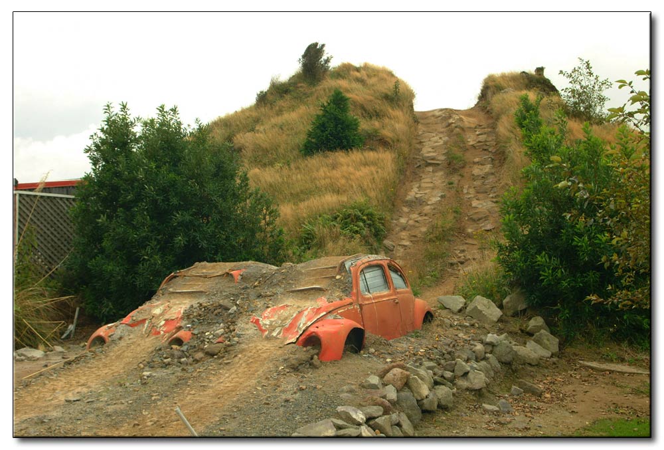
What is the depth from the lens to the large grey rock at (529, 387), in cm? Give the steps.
Edges: (517, 383), (543, 393)
True span parallel to the image plane ≈ 37.8 cm
Span in the image = √((543 − 517)² + (393 − 383)²) = 28 px
Focal length ≈ 550 px
Distance = focal length × true span / span in the image = 550 × 37.8 / 28 = 742.5 cm
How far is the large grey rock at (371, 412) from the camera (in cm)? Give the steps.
Edges: (363, 413), (383, 409)
True span parallel to the image plane ≈ 19.3 cm
Span in the image = √((383 − 363)² + (413 − 409)²) = 20 px
Distance = focal length × true span / span in the image = 550 × 19.3 / 20 = 530.8 cm
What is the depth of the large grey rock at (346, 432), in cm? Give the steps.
Edges: (335, 433), (360, 431)
True span parallel to the image plane ≈ 21.4 cm
Span in the image = √((360 − 335)² + (433 − 431)²) = 25 px
Distance = focal length × true span / span in the image = 550 × 21.4 / 25 = 470.8 cm
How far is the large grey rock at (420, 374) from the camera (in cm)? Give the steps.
Edges: (406, 365), (433, 386)
True span parallel to the image plane ≈ 38.4 cm
Span in the image = √((433 − 406)² + (386 − 365)²) = 34 px
Distance = focal length × true span / span in the image = 550 × 38.4 / 34 = 621.2 cm
